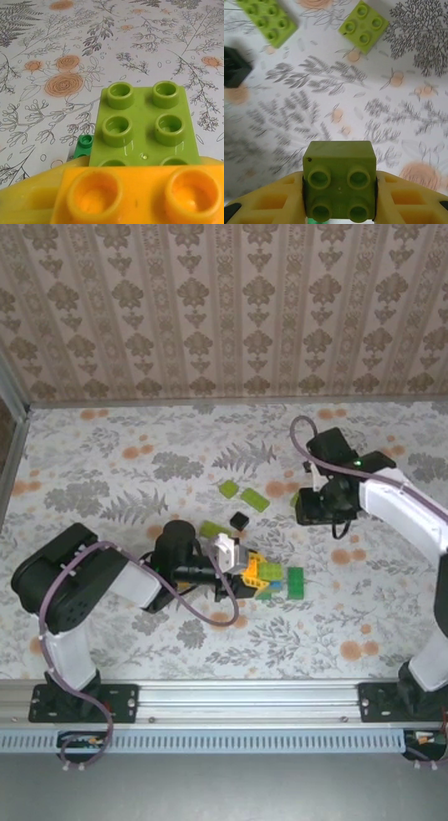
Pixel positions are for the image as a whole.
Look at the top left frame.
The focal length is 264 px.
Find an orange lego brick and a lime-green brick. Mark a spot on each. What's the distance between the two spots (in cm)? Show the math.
Orange lego brick: pixel (148, 192), depth ≈ 5.4 cm
Lime-green brick: pixel (144, 123), depth ≈ 8.5 cm
Difference in the image plane ≈ 0.9 cm
Depth difference = 8.5 - 5.4 = 3.1 cm
Distance = √(difference in the image plane² + depth difference²) = √(0.9² + 3.1²) = 3.2 cm
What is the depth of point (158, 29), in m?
0.362
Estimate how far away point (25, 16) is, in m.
0.409
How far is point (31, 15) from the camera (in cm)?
41.1
